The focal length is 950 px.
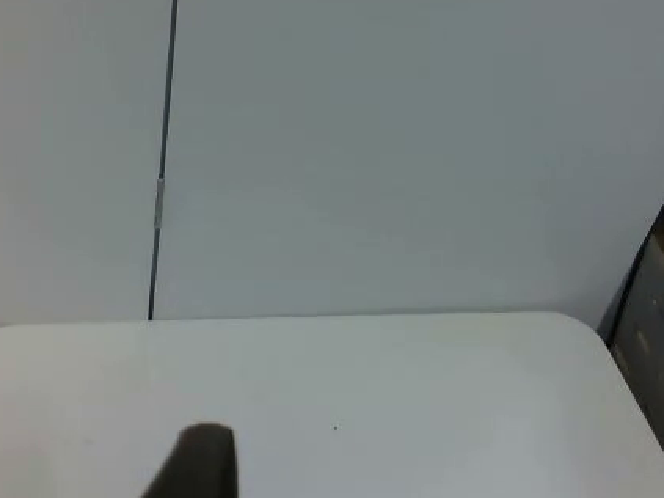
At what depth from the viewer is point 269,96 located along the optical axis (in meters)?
0.634

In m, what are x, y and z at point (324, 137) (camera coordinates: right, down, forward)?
(-0.005, -0.078, 0.669)

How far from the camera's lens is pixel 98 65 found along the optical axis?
588mm

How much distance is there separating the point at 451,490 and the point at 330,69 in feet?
1.006

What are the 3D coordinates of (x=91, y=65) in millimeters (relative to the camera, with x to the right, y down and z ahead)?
(-149, -114, 587)

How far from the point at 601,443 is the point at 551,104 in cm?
26.2

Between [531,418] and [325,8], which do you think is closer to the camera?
[325,8]

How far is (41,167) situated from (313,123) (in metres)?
0.186

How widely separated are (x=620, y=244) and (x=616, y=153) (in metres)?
0.107

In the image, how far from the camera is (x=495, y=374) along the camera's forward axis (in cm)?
78.5

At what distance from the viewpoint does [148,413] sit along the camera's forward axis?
0.689 meters

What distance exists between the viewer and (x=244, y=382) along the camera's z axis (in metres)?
0.729

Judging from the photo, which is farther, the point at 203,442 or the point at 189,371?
the point at 189,371

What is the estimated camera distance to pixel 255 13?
1.930 feet

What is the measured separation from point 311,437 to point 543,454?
0.175 m

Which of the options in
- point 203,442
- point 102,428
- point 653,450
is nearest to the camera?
point 203,442

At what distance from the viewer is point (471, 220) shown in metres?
0.761

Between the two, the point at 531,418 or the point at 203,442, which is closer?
the point at 203,442

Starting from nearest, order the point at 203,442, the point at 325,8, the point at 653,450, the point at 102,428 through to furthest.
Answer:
the point at 203,442 → the point at 325,8 → the point at 102,428 → the point at 653,450

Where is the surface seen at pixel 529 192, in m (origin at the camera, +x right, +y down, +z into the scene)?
(0.153, -0.044, 0.753)

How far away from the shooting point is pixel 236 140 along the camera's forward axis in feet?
2.143

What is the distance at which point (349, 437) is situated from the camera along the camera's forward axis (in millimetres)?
707

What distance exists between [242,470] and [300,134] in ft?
0.779
